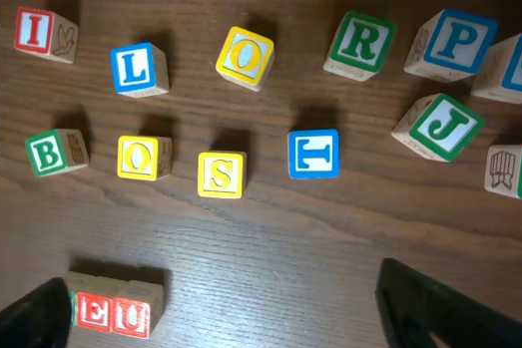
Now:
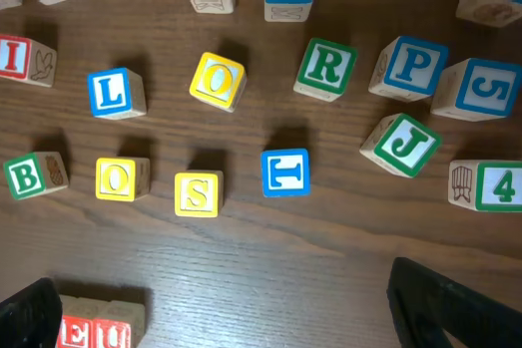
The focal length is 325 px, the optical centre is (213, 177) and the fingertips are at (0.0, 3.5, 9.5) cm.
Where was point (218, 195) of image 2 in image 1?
[242, 176]
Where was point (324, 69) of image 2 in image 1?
[359, 46]
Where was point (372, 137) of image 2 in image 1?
[407, 118]
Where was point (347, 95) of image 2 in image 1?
[381, 74]
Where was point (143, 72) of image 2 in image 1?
[166, 48]
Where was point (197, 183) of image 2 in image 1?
[221, 164]
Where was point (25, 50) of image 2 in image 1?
[47, 24]
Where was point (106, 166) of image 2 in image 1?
[128, 144]
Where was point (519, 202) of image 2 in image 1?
out of view
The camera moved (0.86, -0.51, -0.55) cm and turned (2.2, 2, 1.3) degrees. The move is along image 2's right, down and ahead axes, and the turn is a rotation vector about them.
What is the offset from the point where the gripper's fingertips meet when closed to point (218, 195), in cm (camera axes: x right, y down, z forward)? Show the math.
Same point in image 1: (242, 176)
Lens distortion: small
Corrected for the turn = (242, 176) rotated by (-2.2, -2, -1.3) degrees = (231, 188)
Parallax in x = 231 - 218 = 13 px
Pixels from centre = 231 - 213 = 18 px
Depth = (focal length * move right - pixels from centre * move ahead) / parallax = (325 * 0.86 - 18 * (-0.55)) / 13 = (279.5 - (-9.9)) / 13 = 289.4 / 13 = 22.3 cm
Right of the camera = (x - centre x) * depth / focal length = (218 - 213) * 22.3 / 325 = 0.3 cm
Down from the camera = (y - centre y) * depth / focal length = (195 - 177) * 22.3 / 325 = 1.2 cm
From the fingertips = (right, down, depth) - fingertips = (0.3, 1.2, 22.3) - (0.0, 3.5, 9.5) = (0.3, -2.3, 12.8) cm
Between the fingers? no
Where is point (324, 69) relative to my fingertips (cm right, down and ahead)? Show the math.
Same point in image 1: (359, 46)
Lens distortion: small
Corrected for the turn = (359, 46) rotated by (-2.2, -2, -1.3) degrees = (341, 59)
Parallax in x = 341 - 324 = 17 px
Pixels from centre = 341 - 213 = 128 px
Depth = (focal length * move right - pixels from centre * move ahead) / parallax = (325 * 0.86 - 128 * (-0.55)) / 17 = (279.5 - (-70.4)) / 17 = 349.9 / 17 = 20.6 cm
Right of the camera = (x - centre x) * depth / focal length = (324 - 213) * 20.6 / 325 = 7.0 cm
Down from the camera = (y - centre y) * depth / focal length = (69 - 177) * 20.6 / 325 = -6.8 cm
From the fingertips = (right, down, depth) - fingertips = (7.0, -6.8, 20.6) - (0.0, 3.5, 9.5) = (7.0, -10.3, 11.1) cm
Between the fingers? no
